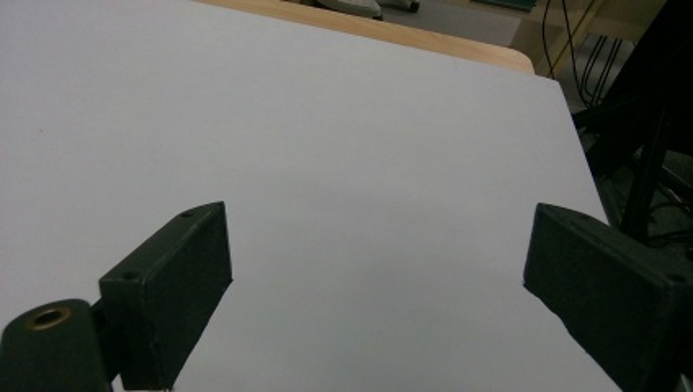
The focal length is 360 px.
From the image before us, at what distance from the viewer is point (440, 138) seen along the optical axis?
0.254m

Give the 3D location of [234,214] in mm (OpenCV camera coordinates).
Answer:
(-60, 10, 192)

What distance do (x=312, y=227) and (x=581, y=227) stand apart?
0.132 m

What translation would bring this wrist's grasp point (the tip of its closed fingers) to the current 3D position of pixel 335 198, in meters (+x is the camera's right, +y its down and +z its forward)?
(-0.015, -0.005, 0.094)

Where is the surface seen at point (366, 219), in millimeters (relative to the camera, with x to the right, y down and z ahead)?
(12, 13, 199)

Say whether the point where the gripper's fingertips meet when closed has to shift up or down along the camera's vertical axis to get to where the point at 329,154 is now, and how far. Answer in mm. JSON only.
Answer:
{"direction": "up", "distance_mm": 33}

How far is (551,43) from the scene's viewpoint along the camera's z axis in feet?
3.793

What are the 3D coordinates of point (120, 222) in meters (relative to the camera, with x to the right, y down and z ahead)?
(-0.116, 0.014, 0.181)

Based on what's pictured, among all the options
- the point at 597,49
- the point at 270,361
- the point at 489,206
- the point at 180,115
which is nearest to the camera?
the point at 270,361

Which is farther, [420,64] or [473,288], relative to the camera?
[420,64]

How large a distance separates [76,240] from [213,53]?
193mm

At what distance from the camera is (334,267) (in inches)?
6.97

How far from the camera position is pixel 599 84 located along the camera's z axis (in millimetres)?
1338

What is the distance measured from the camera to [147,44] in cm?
29.9

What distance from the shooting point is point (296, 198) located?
0.668 ft

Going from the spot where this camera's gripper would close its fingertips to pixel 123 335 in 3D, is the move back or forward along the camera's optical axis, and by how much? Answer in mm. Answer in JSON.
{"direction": "back", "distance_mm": 50}

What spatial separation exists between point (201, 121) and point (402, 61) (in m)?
0.186

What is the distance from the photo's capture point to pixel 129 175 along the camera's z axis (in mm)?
203

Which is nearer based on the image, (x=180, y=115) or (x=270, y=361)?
(x=270, y=361)

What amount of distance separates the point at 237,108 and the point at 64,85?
0.125 m

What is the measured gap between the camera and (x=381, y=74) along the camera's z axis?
30.3 cm

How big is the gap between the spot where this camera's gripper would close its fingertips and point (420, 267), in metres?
0.081

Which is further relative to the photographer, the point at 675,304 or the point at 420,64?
the point at 420,64

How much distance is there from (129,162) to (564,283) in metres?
0.223

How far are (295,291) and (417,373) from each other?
0.210 ft

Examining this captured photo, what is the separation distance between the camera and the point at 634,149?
1.034 metres

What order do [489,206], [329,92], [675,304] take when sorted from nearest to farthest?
[675,304]
[489,206]
[329,92]
